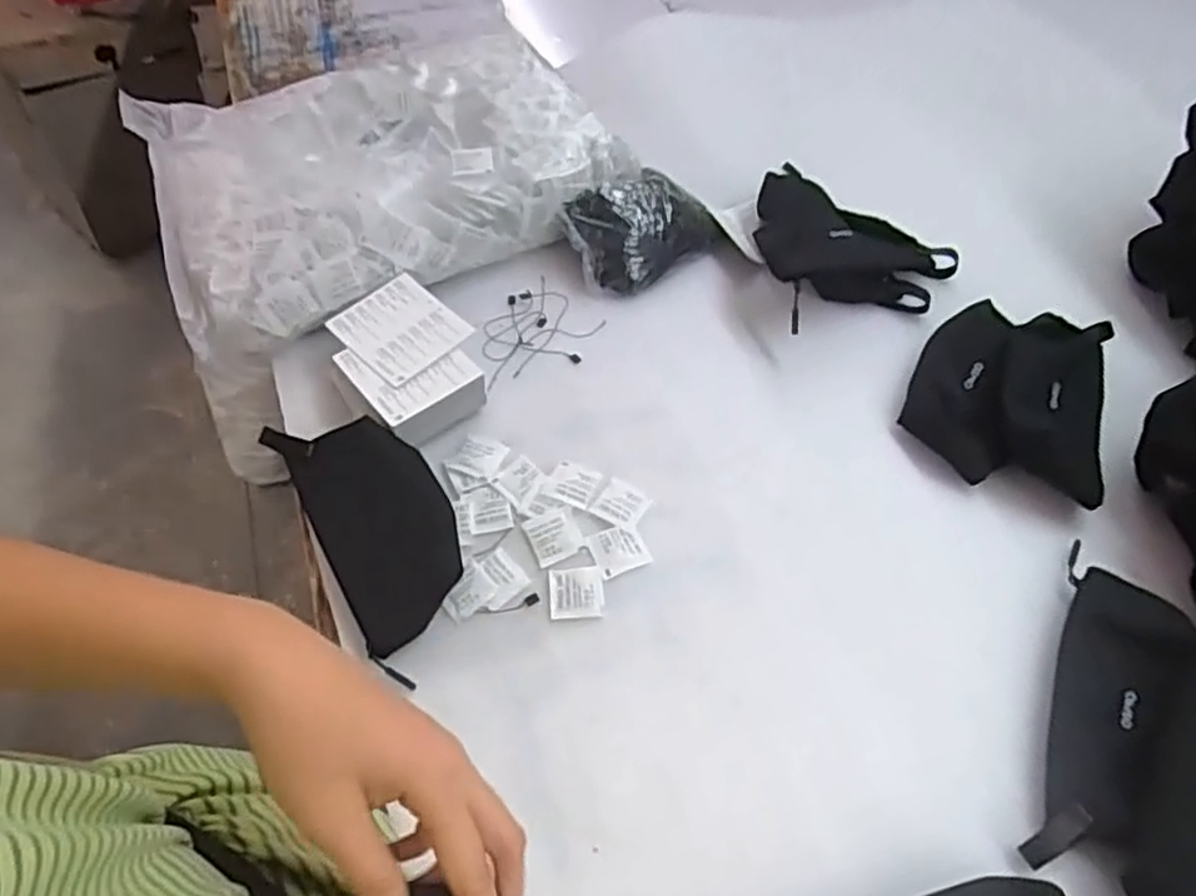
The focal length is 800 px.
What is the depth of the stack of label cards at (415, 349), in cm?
70.6
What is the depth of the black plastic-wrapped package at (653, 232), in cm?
80.1
